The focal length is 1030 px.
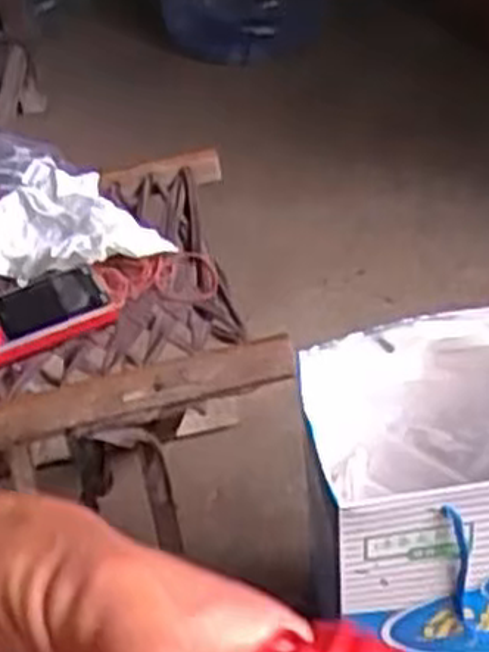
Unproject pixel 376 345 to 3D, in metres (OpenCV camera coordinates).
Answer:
(0.084, 0.011, 0.674)

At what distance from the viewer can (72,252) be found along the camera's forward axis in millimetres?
693

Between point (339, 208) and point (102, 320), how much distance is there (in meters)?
0.628

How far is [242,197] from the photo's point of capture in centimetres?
128.9

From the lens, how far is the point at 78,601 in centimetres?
21.9

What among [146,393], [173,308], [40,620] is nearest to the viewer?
[40,620]

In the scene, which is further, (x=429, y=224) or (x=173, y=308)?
(x=429, y=224)

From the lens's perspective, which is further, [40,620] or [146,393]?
[146,393]

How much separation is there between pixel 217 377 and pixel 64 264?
0.155m

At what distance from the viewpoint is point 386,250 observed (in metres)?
1.213

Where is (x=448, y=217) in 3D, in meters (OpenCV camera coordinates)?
(0.240, -0.130, 1.226)

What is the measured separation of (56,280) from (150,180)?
0.395 ft

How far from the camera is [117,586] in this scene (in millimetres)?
218

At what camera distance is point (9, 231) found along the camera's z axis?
0.735 metres

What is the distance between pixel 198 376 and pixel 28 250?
0.613 ft

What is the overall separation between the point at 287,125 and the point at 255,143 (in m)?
0.057

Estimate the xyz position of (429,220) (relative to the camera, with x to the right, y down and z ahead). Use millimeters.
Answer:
(218, -126, 1225)

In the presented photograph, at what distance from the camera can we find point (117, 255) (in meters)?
0.722

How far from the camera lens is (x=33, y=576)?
0.745 feet

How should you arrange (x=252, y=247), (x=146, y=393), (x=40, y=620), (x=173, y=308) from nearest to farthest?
(x=40, y=620) < (x=146, y=393) < (x=173, y=308) < (x=252, y=247)

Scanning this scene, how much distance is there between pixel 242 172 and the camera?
134.9 centimetres

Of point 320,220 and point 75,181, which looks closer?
point 75,181

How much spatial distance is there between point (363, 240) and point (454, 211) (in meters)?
0.113
